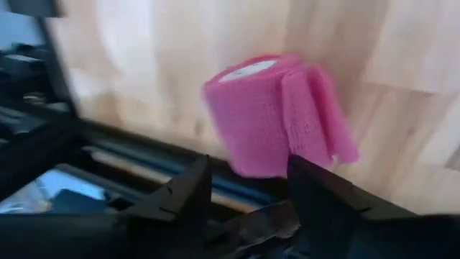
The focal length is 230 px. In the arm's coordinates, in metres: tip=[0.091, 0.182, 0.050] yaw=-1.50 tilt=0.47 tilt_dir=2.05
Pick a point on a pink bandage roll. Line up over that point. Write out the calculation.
Pink bandage roll: at (269, 116)
Where the gripper would land: (259, 154)
Gap right in the picture ≈ 0.003 m
Gap up in the picture ≈ 0.022 m
Picture right, in the arm's axes = (cos(yaw), sin(yaw)) = (cos(-1.50), sin(-1.50)) = (0.071, -0.997)
Picture up, in the arm's axes = (-sin(yaw), cos(yaw)) = (0.997, 0.071)
Move = gap right * picture right + gap up * picture up = 0.003 * (0.071, -0.997) + 0.022 * (0.997, 0.071) = (0.022, -0.001) m
New position = tip + move = (0.091, 0.182) + (0.022, -0.001) = (0.113, 0.181) m
Distance to move = sqrt(0.022^2 + (-0.001)^2) = 0.022 m
Lined up to begin with (within 0.02 m)? 0.022 >= 0.02, so no
